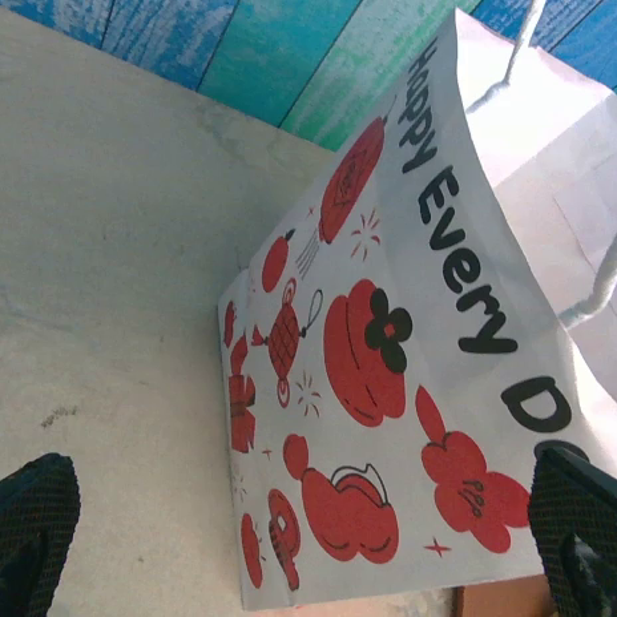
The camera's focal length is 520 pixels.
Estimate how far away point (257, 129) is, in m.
0.526
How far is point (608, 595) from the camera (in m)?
0.079
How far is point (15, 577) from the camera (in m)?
0.082
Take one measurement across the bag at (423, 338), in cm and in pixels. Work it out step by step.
Real size ≈ 19.2 cm
Opposite edges: (369, 117), (483, 580)
Size in pixels = sqrt((483 - 369)^2 + (580 - 117)^2) = 477 px
